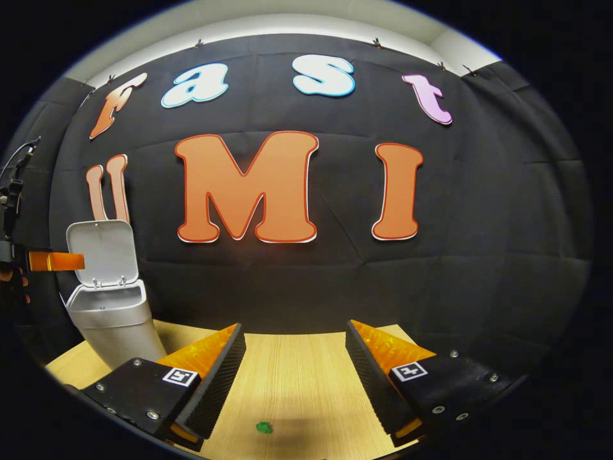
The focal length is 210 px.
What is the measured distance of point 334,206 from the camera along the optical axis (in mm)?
586

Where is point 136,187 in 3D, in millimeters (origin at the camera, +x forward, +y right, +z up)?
(478, -538, 163)

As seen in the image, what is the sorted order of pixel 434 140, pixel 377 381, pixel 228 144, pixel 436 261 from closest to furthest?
pixel 377 381, pixel 228 144, pixel 434 140, pixel 436 261

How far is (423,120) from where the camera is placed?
563 millimetres

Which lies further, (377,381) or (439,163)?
(439,163)

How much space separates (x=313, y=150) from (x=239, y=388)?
2.557ft

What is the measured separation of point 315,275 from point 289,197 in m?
0.277

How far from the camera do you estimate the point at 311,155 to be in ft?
1.784

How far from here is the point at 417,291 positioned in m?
0.705

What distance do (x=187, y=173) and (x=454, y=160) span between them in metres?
0.942

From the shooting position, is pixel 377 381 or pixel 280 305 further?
pixel 280 305

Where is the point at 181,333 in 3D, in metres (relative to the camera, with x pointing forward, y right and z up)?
(0.571, -0.458, -0.437)

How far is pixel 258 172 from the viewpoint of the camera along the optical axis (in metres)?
0.523

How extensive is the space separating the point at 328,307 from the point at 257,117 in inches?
28.41

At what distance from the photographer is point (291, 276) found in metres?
0.613

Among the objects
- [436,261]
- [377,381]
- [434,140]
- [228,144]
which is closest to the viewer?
[377,381]

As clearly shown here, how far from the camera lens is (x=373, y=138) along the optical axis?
0.561 m

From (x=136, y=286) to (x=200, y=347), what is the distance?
21.41 inches

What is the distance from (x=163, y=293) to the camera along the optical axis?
0.570 metres

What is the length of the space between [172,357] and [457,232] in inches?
36.30

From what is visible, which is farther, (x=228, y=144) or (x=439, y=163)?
(x=439, y=163)

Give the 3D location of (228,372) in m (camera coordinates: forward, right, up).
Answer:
(0.086, -0.044, -0.094)

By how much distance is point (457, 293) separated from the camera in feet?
2.394
